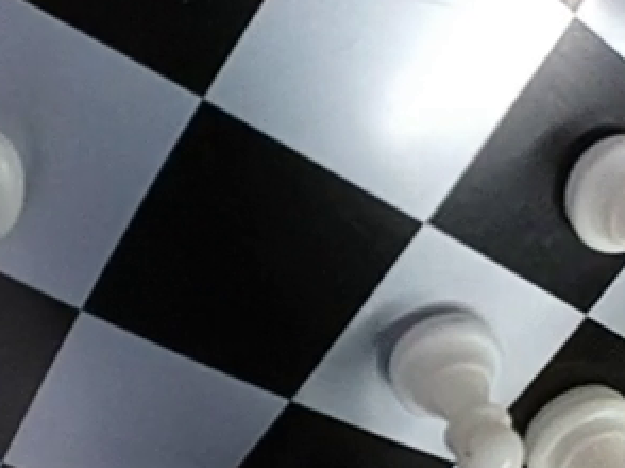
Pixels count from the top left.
Guess how far the spot at (258, 71) is from the lens. I need it in cm. No need to be exact. Number only.
Answer: 8
Guess how far the spot at (256, 56) is from the lens. I need it in cm. No need to be exact. Number only.
Answer: 8
Guess how far the spot at (481, 60) is from the lens. I need it in cm. No need to be exact. Number only.
Answer: 8
Guess how far the spot at (581, 349) is from the lens. I need it in cm. No need to be exact. Number only.
Answer: 11
Guess how far the spot at (585, 186) is from the lens. I need it in cm. No need to be exact. Number only.
Answer: 9
Guess how far the spot at (149, 179) is from the lens. I need it in cm. No need to be exact. Number only.
Answer: 8
Is it more than 6 centimeters from the camera to the spot at (451, 175)? (Y/N)
Answer: Y.
